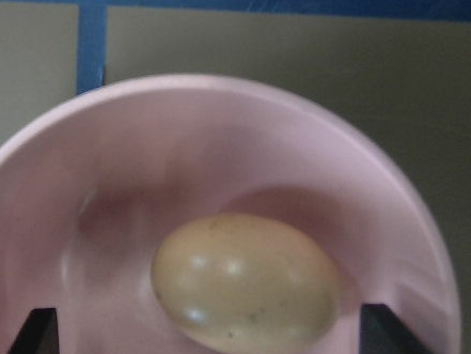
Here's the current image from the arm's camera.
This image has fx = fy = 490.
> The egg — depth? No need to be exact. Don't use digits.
Fourteen centimetres
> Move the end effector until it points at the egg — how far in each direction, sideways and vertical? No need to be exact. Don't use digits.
Right: one centimetre; up: two centimetres
